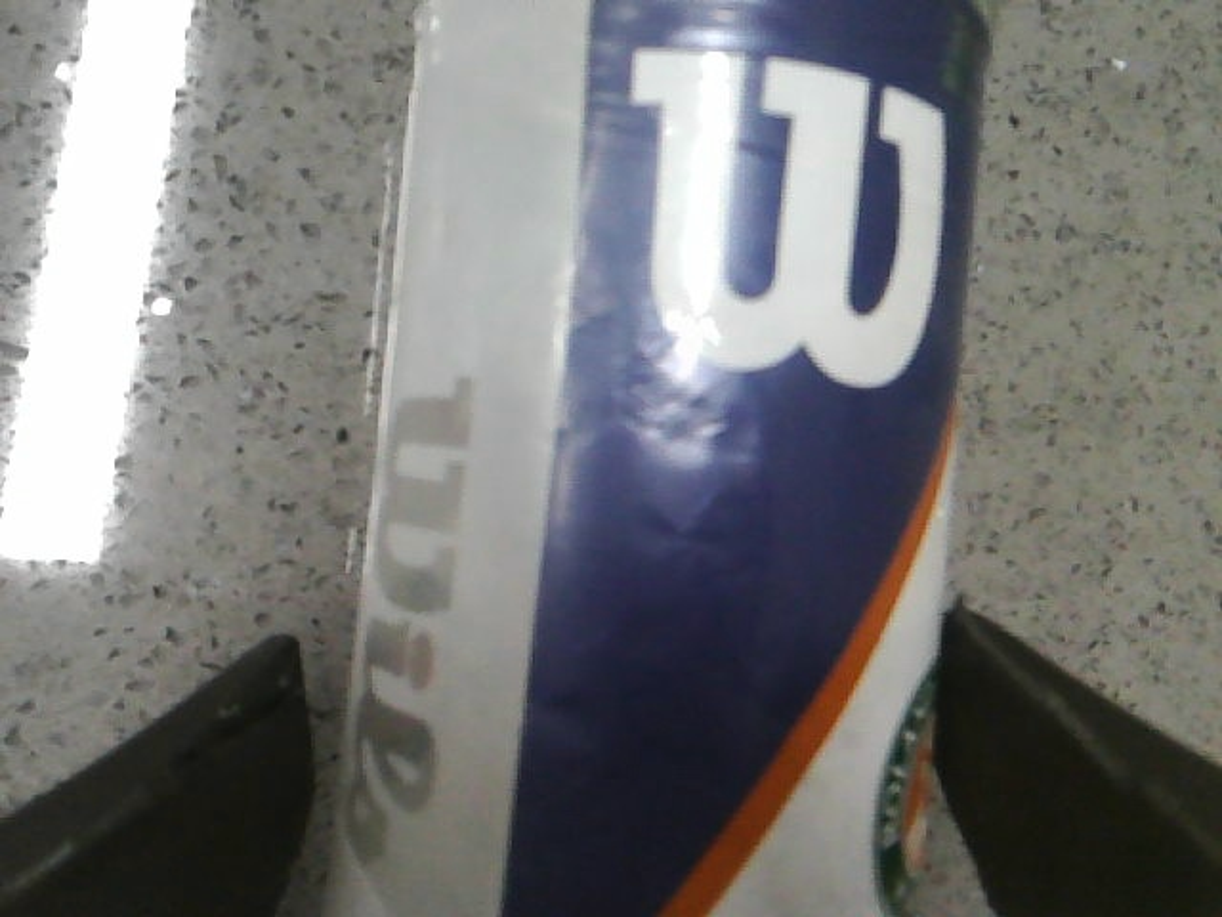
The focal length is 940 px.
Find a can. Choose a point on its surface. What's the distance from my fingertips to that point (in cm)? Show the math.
Where the fingertips would meet: at (629, 694), depth: about 11.7 cm
Can: at (652, 593), depth: about 7.8 cm
Ahead = object depth - fingertip depth = 7.8 - 11.7 = -3.9 cm
Right of the fingertips: about 0.1 cm
Down from the fingertips: about -1.9 cm
Total distance = sqrt(ahead^2 + right^2 + down^2) = sqrt((-3.9)^2 + 0.1^2 + (-1.9)^2) = 4.3 cm
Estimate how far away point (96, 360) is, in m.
0.137
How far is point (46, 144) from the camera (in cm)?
13.6
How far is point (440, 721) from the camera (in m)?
0.082
